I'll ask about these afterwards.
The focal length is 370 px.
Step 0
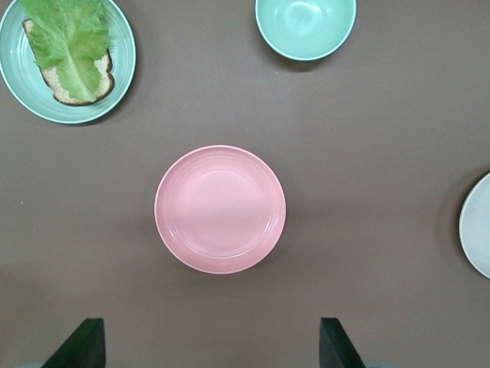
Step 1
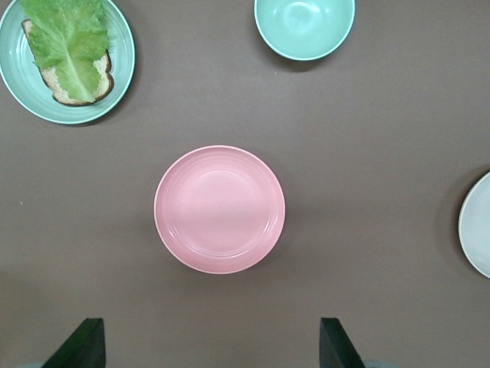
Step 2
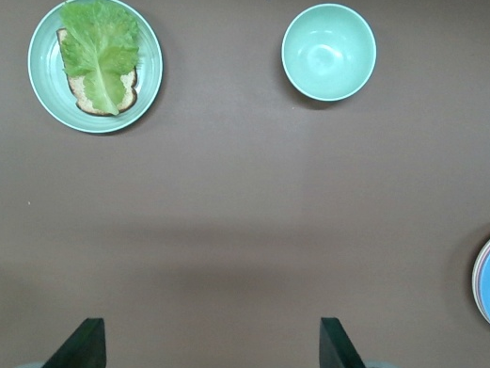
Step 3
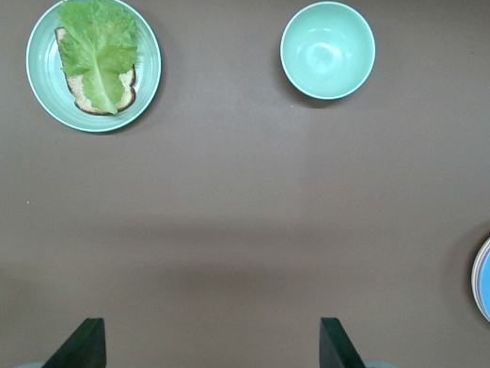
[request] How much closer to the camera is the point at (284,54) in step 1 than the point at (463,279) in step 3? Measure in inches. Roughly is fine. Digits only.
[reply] 4
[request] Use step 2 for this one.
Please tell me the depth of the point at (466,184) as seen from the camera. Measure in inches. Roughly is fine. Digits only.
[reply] 23
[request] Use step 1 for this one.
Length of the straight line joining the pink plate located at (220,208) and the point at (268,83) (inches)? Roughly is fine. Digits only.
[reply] 8
